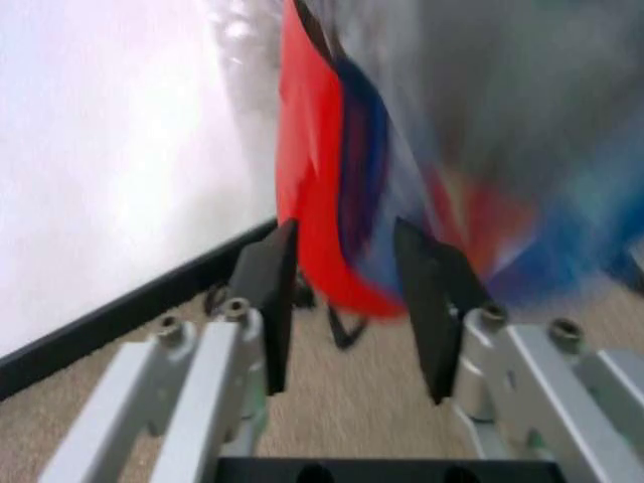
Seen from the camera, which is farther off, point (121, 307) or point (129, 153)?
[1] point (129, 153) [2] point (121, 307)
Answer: 2
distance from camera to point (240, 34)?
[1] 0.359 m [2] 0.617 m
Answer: 1
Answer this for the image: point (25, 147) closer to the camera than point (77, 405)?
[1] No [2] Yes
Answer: 2
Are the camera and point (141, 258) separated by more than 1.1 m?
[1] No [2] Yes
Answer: 1
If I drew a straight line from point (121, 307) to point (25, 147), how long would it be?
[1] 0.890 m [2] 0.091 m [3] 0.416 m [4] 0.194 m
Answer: 4
